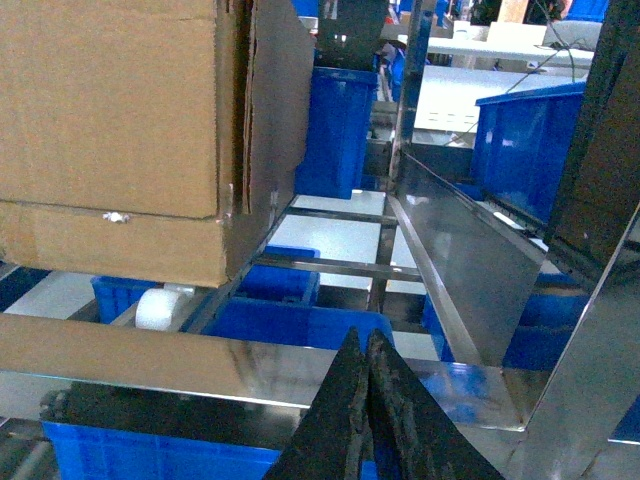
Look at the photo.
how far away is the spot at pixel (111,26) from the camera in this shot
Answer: Approx. 19.7 cm
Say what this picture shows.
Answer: A metal rack or frame with shiny rails stands among blue plastic containers, with a large brown box-like object at the upper left and a dark pointed tool at the bottom.
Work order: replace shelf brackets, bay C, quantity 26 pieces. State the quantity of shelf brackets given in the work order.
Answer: The work order gives a quantity of 26 pieces.
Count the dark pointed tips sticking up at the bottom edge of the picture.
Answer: One
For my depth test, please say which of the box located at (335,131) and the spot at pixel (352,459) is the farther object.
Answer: The box located at (335,131)
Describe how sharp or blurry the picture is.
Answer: The picture is mostly sharp, with clear edges on the metal and the blue containers.
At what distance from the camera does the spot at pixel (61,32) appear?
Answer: Approx. 20.0 cm
